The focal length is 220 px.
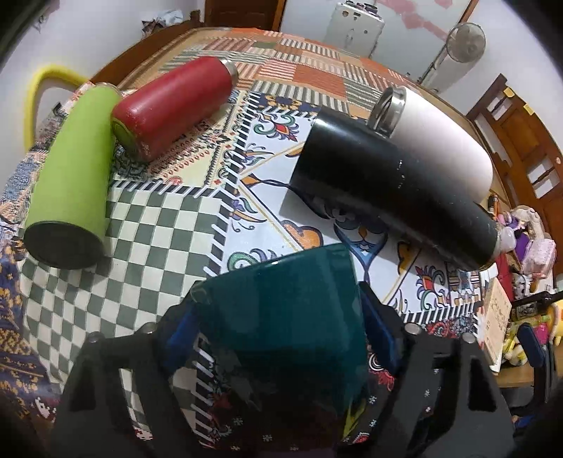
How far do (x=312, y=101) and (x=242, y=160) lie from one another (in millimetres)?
473

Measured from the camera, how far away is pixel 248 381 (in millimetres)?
85

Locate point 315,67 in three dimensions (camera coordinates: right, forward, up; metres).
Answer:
(0.129, 0.652, 0.605)

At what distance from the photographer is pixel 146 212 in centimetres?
13.8

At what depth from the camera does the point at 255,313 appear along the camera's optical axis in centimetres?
7.3

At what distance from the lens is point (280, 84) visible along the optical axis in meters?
0.548

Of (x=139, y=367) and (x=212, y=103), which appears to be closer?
(x=139, y=367)

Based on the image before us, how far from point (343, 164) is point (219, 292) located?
94mm

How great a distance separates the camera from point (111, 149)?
0.130 m

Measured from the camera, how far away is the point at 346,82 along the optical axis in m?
0.638

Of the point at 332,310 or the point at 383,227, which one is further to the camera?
the point at 383,227

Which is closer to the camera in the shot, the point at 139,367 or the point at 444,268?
the point at 139,367

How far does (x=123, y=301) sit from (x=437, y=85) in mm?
2387

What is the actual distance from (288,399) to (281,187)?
0.143 m

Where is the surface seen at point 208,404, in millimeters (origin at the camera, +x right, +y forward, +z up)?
(-43, 92, -106)

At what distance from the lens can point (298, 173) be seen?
0.128m

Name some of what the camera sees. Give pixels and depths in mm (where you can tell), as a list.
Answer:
- dark teal cup (282, 317): 71 mm
- black flask (387, 190): 120 mm
- red flask (172, 106): 131 mm
- white flask (443, 141): 131 mm
- green flask (70, 176)
- cloth-covered table (169, 218): 140 mm

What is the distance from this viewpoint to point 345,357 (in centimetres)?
7.3
